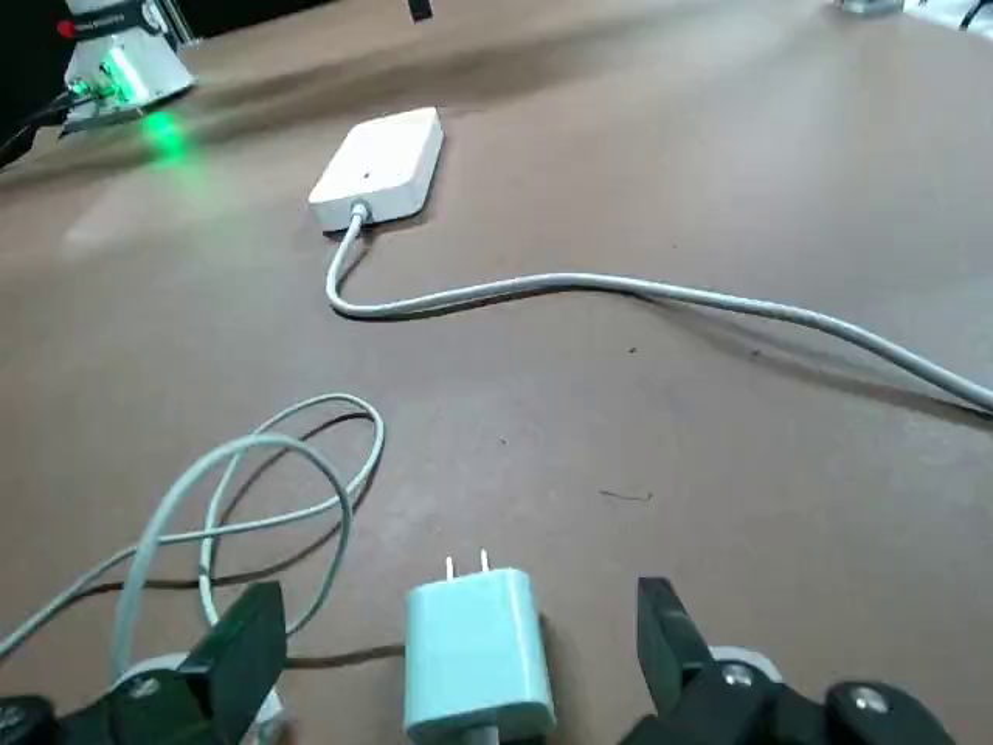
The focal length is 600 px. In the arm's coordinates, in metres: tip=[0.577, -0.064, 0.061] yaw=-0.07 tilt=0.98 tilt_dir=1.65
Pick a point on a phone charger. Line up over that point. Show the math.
Phone charger: at (480, 657)
Going straight down, the gripper lands at: (494, 642)
Gap right in the image ≈ -0.004 m
Gap up in the image ≈ -0.004 m
Image right, in the arm's axes = (cos(yaw), sin(yaw)) = (cos(-0.07), sin(-0.07)) = (0.998, -0.070)
Image up, in the arm's axes = (-sin(yaw), cos(yaw)) = (0.070, 0.998)
Move = gap right × image right + gap up × image up = -0.004 × (0.998, -0.070) + (-0.004) × (0.070, 0.998) = (-0.004, -0.004) m
Target = tip + move = (0.577, -0.064) + (-0.004, -0.004) = (0.573, -0.068) m
Distance to move = √((-0.004)² + (-0.004)²) = 0.006 m
Lined up before moving (within 0.02 m)? 0.006 < 0.02, so yes
